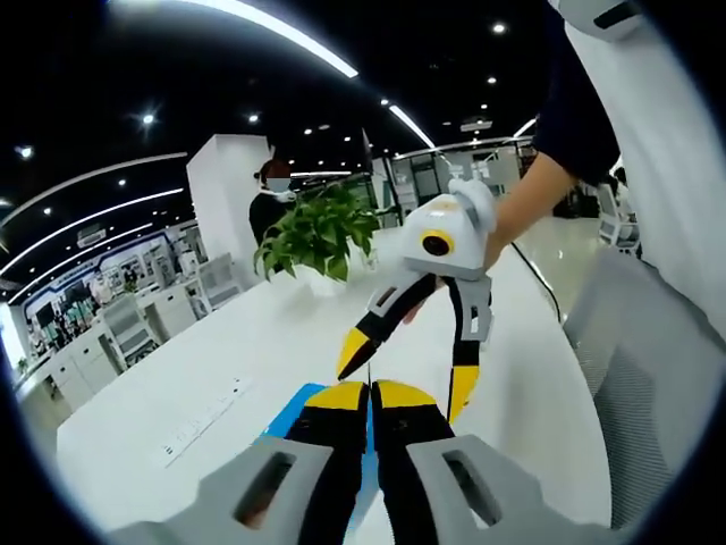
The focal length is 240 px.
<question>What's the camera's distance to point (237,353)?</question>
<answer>0.52 metres.</answer>
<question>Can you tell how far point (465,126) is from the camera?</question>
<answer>Its depth is about 4.65 metres.</answer>
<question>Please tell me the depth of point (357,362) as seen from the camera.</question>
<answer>Maybe 0.22 metres.</answer>
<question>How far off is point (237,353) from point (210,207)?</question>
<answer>About 3.27 metres.</answer>
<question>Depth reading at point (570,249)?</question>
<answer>Roughly 2.76 metres.</answer>
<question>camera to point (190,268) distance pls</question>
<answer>Approximately 2.73 metres.</answer>
